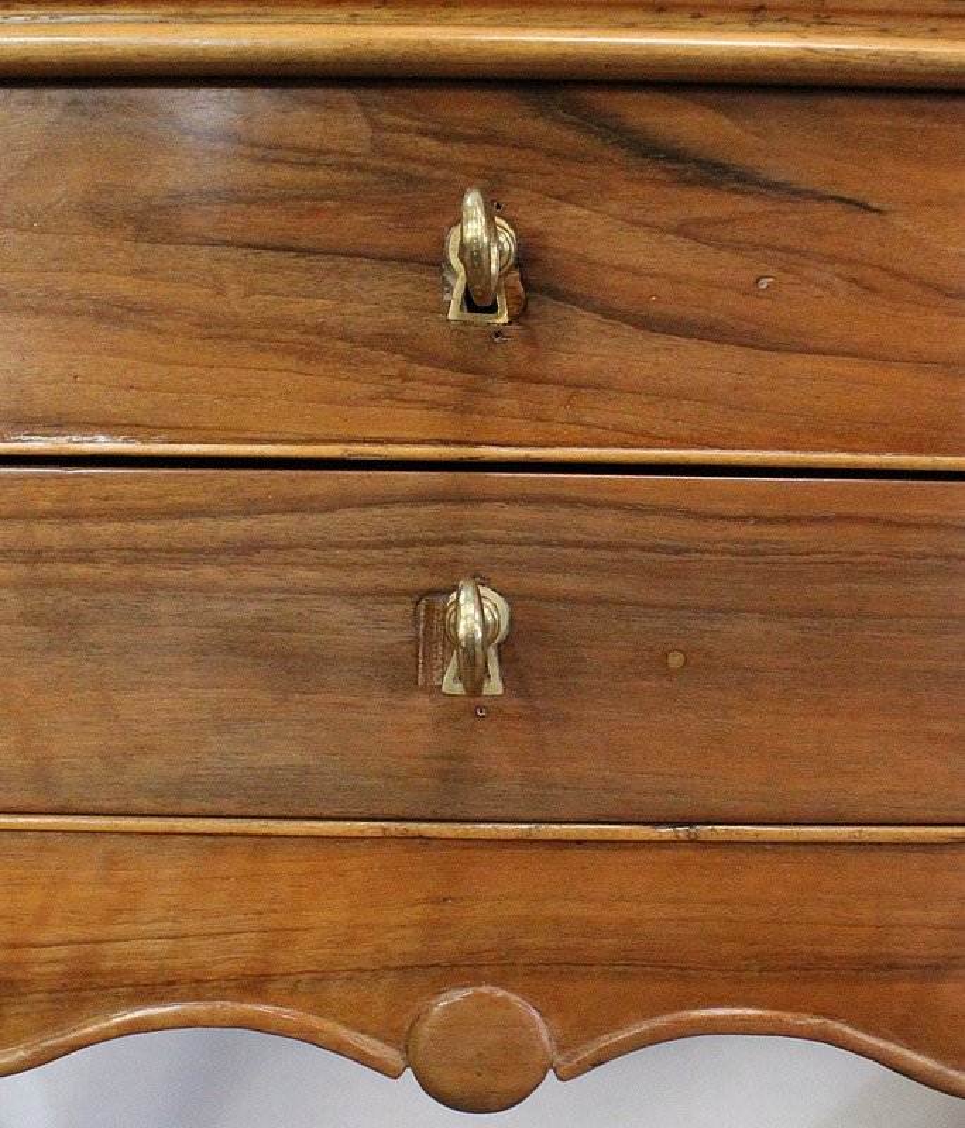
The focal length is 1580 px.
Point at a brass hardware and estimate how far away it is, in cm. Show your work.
Position in the image: (480, 262)
Endpoints: (478, 320), (480, 189)
Apparent size = √((480 − 478)² + (320 − 189)²) = 131 px
Real size ≈ 4.2 cm
Depth = focal length × real size / apparent size = 1580 × 4.2 / 131 = 50.7 cm
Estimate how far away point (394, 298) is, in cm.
53.6
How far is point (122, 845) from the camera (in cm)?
58.4
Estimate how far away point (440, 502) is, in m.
0.553
